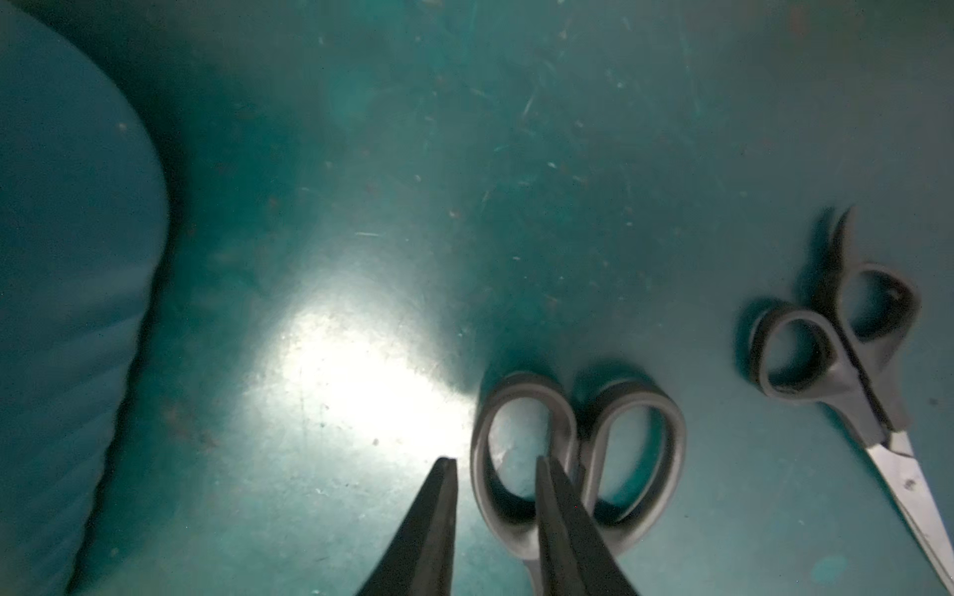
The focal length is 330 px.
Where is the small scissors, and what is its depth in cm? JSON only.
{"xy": [578, 443], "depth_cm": 11.6}
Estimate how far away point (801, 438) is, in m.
0.123
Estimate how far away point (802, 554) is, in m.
0.133
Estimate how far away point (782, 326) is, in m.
0.115
